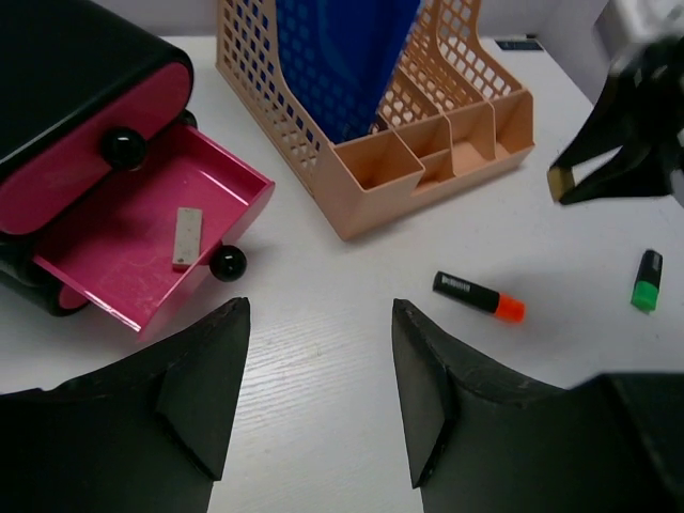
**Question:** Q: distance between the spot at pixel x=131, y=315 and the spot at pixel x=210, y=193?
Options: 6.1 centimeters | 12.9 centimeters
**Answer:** 12.9 centimeters

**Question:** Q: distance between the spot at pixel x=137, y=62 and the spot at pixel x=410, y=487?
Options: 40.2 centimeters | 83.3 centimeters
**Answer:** 40.2 centimeters

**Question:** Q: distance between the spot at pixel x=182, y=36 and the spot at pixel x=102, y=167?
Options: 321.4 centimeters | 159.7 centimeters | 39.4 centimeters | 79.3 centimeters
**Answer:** 39.4 centimeters

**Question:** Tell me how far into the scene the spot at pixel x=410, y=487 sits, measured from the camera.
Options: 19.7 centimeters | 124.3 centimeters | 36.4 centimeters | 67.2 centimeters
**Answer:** 36.4 centimeters

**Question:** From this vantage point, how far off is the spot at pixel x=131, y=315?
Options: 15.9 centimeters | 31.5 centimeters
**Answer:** 31.5 centimeters

